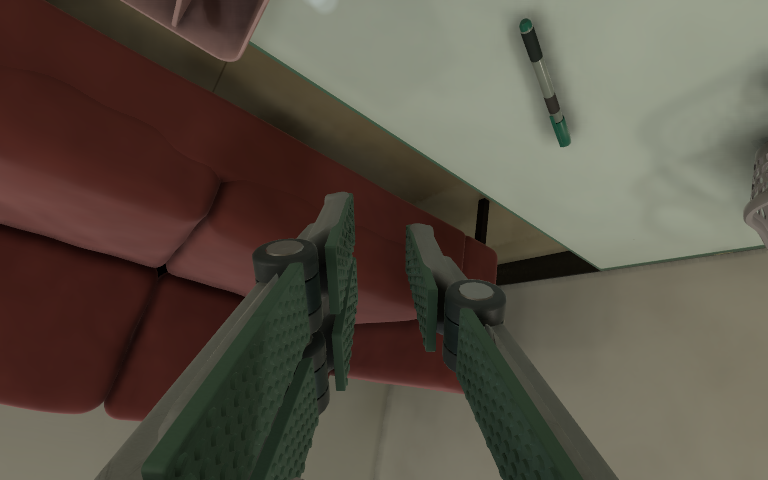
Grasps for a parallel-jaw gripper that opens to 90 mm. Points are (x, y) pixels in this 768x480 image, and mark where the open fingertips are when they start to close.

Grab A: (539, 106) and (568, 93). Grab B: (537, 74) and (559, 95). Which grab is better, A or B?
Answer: A

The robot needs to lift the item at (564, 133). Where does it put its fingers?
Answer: [[529, 90], [568, 79]]

